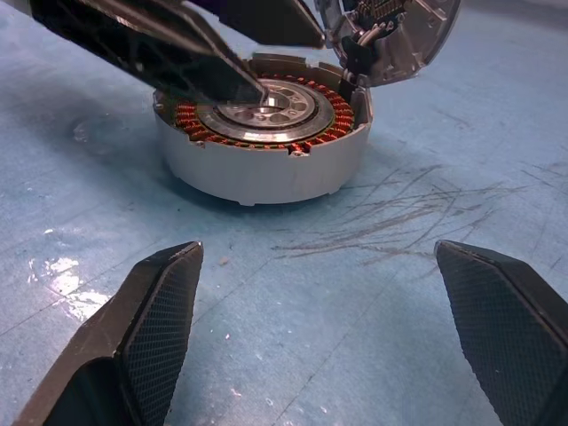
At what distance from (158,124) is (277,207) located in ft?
0.19

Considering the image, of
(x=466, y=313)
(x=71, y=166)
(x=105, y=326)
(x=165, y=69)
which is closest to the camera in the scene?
(x=105, y=326)

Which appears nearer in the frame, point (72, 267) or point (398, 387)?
point (398, 387)

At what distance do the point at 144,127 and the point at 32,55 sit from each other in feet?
0.46

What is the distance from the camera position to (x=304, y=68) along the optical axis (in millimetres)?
179

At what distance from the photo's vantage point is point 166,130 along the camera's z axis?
0.13m

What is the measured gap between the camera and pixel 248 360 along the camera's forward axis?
0.349ft

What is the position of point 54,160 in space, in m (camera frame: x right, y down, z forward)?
(-0.111, -0.027, 0.170)

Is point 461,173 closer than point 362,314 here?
No

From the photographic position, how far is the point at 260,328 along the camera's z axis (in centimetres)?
11.4

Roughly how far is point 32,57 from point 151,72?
8.35 inches

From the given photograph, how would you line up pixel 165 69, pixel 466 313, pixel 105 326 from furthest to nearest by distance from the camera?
pixel 165 69, pixel 466 313, pixel 105 326

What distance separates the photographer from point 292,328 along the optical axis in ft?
0.37

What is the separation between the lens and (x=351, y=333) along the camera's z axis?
4.42 inches

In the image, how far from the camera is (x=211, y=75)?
0.11 meters

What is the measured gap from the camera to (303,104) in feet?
0.52

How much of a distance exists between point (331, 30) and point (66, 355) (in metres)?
0.17

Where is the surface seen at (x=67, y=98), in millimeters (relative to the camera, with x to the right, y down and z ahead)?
(-132, -72, 215)

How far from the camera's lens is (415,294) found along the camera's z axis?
0.12 metres

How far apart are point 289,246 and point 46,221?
99mm

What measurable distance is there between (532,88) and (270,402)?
29.1 cm

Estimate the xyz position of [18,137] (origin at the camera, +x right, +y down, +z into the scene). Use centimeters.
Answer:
(-13.8, -4.1, 18.2)
